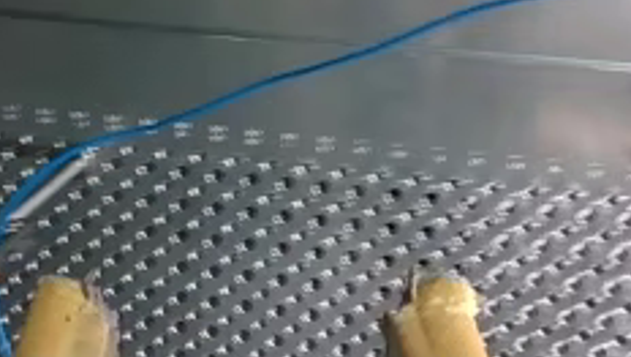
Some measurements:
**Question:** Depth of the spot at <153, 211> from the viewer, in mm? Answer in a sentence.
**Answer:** I'd say 468 millimetres.

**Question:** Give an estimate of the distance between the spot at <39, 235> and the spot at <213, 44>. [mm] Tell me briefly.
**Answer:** Best guess: 160 millimetres.

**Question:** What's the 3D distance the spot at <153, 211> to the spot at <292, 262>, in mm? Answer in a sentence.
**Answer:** They're about 86 millimetres apart.

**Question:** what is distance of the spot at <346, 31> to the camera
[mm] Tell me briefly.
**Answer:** 427 millimetres, roughly.

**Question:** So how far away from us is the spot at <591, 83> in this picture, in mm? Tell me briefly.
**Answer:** Depth: 427 millimetres.

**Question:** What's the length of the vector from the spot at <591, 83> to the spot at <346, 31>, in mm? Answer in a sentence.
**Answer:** I get 125 millimetres.

